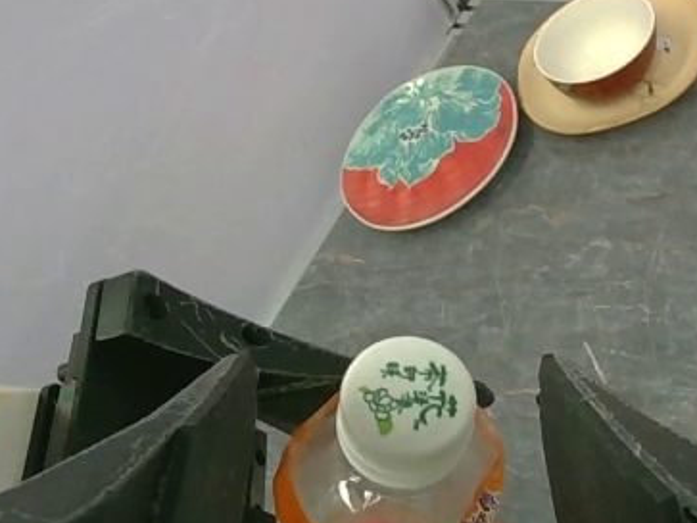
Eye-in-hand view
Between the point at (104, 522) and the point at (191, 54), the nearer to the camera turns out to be the point at (104, 522).
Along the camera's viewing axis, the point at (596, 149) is 28.0 inches out.
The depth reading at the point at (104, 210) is 30.0 inches.
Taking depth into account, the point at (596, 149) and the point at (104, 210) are 19.1 inches apart.
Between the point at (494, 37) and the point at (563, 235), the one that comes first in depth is the point at (563, 235).
